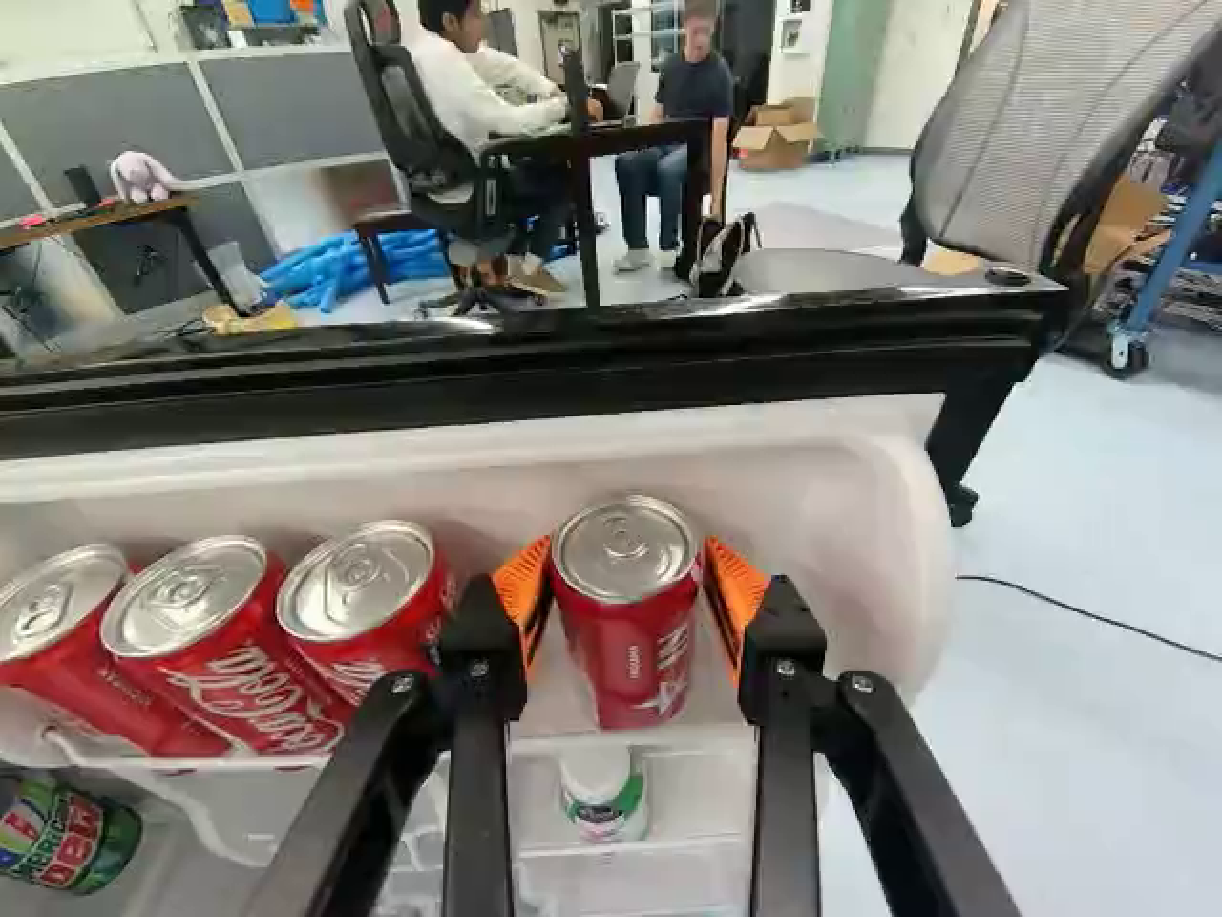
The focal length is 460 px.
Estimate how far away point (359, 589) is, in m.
0.16
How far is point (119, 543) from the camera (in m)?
0.18
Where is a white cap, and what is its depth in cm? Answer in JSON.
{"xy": [606, 788], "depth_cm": 25.9}
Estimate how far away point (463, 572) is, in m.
0.20
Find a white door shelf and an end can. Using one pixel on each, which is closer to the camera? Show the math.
White door shelf: pixel (869, 526), depth: about 17.9 cm
End can: pixel (629, 619), depth: about 15.7 cm
Compare the depths: 15.7 < 17.9
Closer: end can
